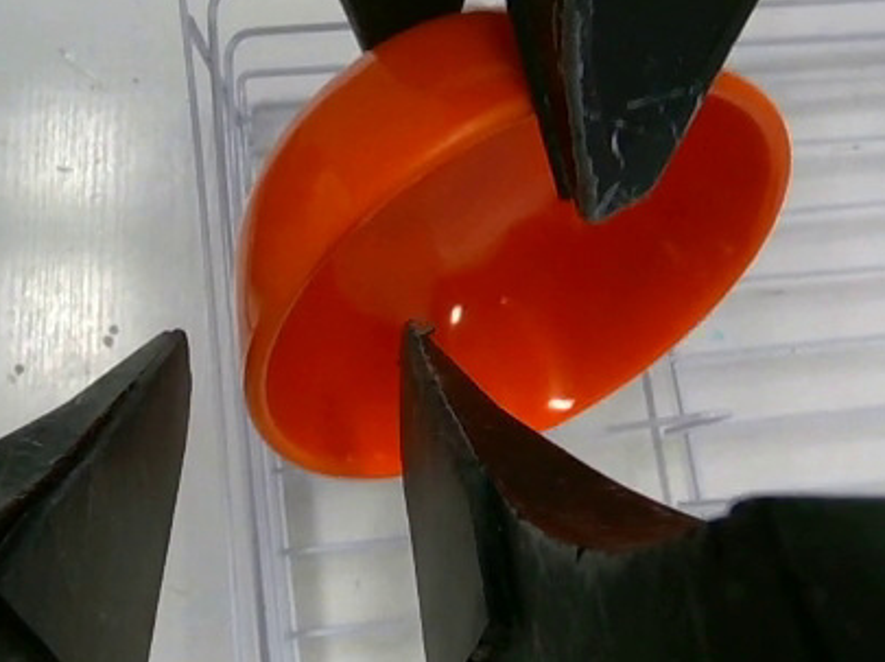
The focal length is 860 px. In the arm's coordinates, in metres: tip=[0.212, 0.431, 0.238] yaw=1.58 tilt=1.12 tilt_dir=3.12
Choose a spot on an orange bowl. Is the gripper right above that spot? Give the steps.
Orange bowl: at (431, 151)
Going straight down, the gripper lands at: (291, 353)
Error right in the image ≈ 0.019 m
Error up in the image ≈ 0.024 m
Image right, in the arm's axes = (cos(yaw), sin(yaw)) = (cos(1.58), sin(1.58)) = (-0.009, 1.000)
Image up, in the arm's axes = (-sin(yaw), cos(yaw)) = (-1.000, -0.009)
Move = error right × image right + error up × image up = 0.019 × (-0.009, 1.000) + 0.024 × (-1.000, -0.009) = (-0.024, 0.019) m
Goal = tip + move = (0.212, 0.431) + (-0.024, 0.019) = (0.188, 0.450) m
Distance to move = √((-0.024)² + 0.019²) = 0.031 m
Lined up (within 0.02 m)? 0.031 ≥ 0.02, so no
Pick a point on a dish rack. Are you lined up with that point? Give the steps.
Dish rack: at (844, 372)
Going straight down, the gripper lands at: (291, 353)
Error right in the image ≈ 0.255 m
Error up in the image ≈ 0.022 m (measured in the arm's xy plane; from this camera angle, the point appears below the landing spot)
Image right, in the arm's axes = (cos(yaw), sin(yaw)) = (cos(1.58), sin(1.58)) = (-0.009, 1.000)
Image up, in the arm's axes = (-sin(yaw), cos(yaw)) = (-1.000, -0.009)
Move = error right × image right + error up × image up = 0.255 × (-0.009, 1.000) + 0.022 × (-1.000, -0.009) = (-0.024, 0.255) m
Goal = tip + move = (0.212, 0.431) + (-0.024, 0.255) = (0.188, 0.686) m
Distance to move = √((-0.024)² + 0.255²) = 0.256 m
Lined up (within 0.02 m)? 0.256 ≥ 0.02, so no
